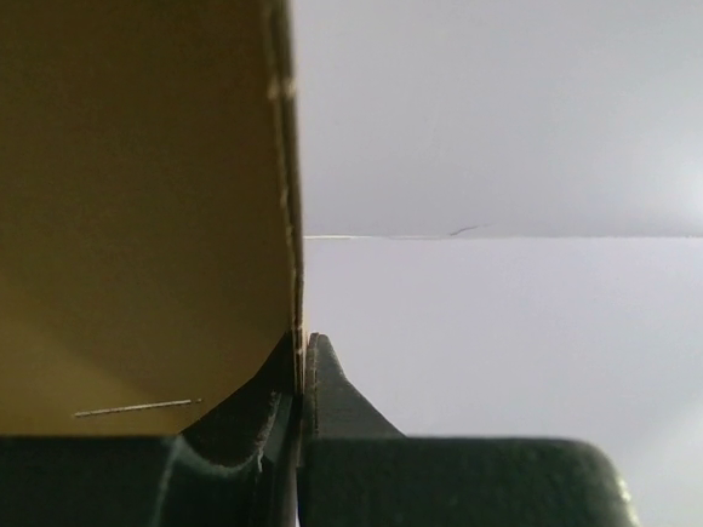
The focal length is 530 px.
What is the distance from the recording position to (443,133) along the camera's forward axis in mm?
723

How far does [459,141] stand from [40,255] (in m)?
0.67

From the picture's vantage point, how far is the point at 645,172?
79.0cm

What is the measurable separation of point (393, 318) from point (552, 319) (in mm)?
263

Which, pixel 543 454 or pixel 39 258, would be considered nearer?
pixel 543 454

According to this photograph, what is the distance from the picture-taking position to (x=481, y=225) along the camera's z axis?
925mm

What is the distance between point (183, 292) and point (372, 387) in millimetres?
706

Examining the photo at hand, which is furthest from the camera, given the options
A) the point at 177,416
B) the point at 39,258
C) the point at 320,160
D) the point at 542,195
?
the point at 542,195

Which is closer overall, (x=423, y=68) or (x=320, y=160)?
(x=423, y=68)

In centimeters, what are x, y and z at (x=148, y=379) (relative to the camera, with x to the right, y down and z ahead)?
(-7.5, 4.3, 18.9)

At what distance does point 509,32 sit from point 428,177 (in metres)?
0.26

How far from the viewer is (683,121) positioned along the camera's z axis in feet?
2.29

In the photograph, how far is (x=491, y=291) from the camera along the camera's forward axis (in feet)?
2.97

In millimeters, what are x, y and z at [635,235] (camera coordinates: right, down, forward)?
(503, -49, 950)

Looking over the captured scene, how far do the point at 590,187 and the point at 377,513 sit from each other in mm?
883

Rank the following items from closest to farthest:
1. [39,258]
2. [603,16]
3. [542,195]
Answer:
[39,258] → [603,16] → [542,195]

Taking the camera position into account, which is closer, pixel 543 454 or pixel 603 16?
pixel 543 454

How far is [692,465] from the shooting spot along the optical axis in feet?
2.53

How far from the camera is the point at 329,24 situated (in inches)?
22.50

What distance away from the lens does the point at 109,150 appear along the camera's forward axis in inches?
4.31

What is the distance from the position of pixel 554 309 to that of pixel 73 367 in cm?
83.2

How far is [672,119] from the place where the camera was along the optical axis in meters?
0.69

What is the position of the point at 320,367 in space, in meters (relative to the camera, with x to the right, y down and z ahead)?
(-0.007, 0.022, 0.112)
